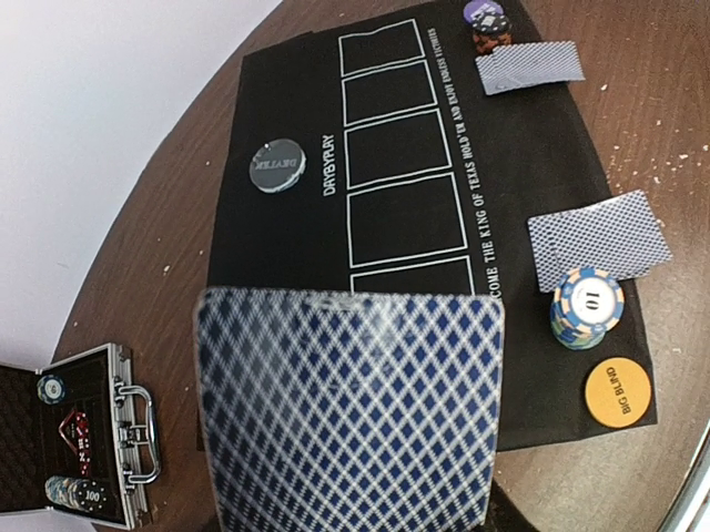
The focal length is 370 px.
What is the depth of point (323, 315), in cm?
6.2
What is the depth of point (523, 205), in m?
0.274
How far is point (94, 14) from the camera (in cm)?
30.5
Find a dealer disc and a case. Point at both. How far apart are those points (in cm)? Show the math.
Dealer disc: at (277, 166), depth ≈ 35.7 cm
Case: at (82, 438), depth ≈ 33.7 cm
Gap in the image plane ≈ 40.3 cm
Depth gap = 35.7 - 33.7 = 2.0 cm
Total distance = √(gap in the image plane² + depth gap²) = √(40.3² + 2.0²) = 40.3 cm
